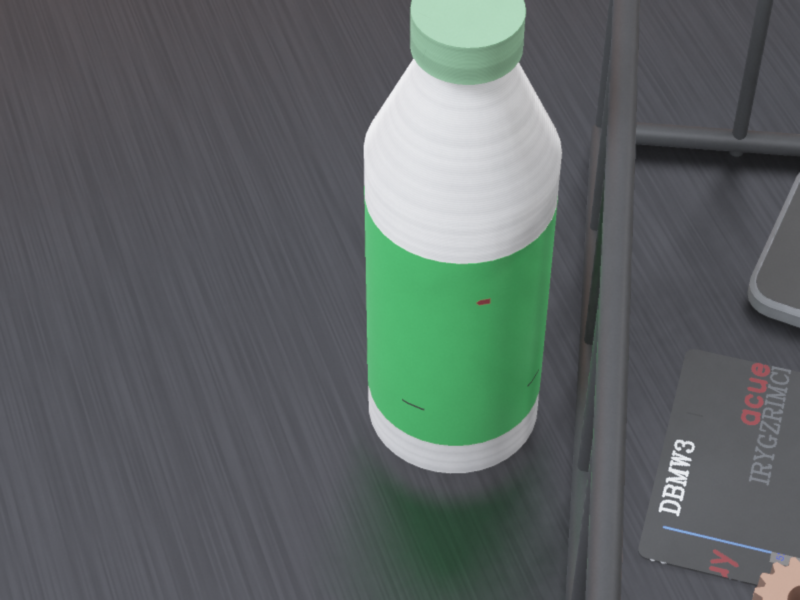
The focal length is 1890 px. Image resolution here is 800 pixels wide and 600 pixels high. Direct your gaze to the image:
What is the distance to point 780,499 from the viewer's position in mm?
598

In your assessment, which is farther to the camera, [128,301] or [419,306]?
[128,301]

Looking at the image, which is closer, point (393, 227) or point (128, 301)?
point (393, 227)

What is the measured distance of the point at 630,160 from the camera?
524 mm

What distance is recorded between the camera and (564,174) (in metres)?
0.69

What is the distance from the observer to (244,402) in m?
0.62

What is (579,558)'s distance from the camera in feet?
1.77

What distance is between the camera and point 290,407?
62.3 cm

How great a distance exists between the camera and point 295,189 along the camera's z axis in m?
0.69

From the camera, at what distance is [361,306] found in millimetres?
651

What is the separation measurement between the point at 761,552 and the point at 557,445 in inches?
2.90

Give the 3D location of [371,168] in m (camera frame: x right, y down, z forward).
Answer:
(-0.008, -0.037, 0.526)

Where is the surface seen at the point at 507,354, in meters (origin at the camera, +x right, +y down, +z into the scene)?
(0.032, 0.016, 0.565)

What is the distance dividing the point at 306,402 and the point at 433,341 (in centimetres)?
8.2

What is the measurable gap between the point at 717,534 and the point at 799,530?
0.03m

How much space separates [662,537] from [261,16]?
280 millimetres

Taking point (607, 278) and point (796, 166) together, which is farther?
point (796, 166)

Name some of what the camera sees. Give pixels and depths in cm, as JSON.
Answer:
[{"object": "bottle", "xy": [459, 241], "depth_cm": 52.1}]
